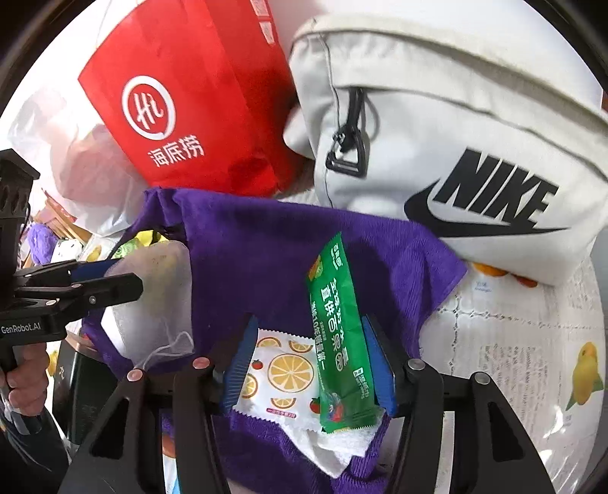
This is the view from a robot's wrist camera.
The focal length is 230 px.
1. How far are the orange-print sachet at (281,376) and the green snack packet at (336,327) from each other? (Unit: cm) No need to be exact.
5 cm.
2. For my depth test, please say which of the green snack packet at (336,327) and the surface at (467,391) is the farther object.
The green snack packet at (336,327).
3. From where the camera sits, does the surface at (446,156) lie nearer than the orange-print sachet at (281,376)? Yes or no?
Yes.
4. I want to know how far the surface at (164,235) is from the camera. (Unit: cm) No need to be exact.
23 cm.
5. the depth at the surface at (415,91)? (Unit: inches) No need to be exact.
4 in.
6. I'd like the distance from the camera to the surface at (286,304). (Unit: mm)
184 mm.
